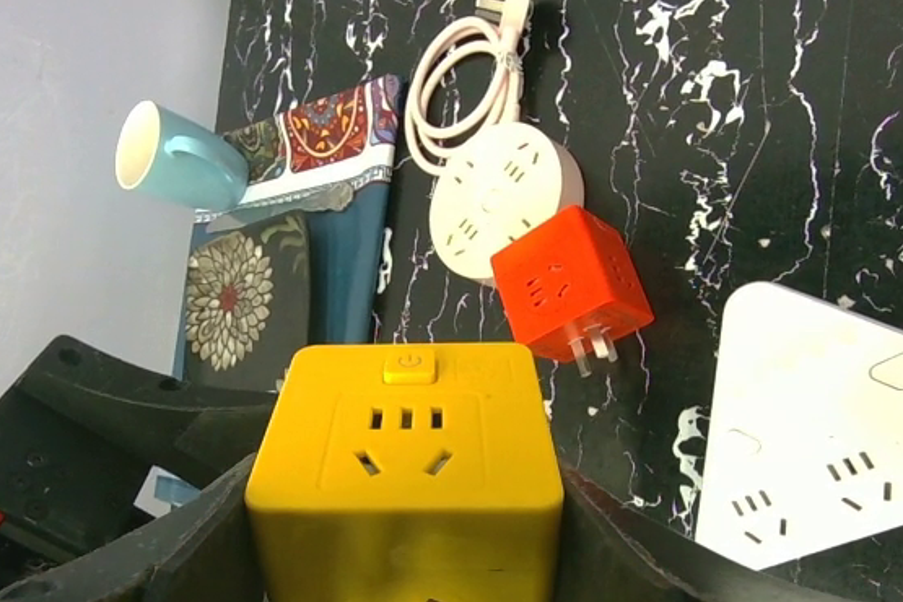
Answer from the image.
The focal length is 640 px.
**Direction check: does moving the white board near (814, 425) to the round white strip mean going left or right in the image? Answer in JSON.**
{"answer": "left"}

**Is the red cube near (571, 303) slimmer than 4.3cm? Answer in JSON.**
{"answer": false}

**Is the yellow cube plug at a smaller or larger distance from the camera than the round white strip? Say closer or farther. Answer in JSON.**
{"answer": "closer"}

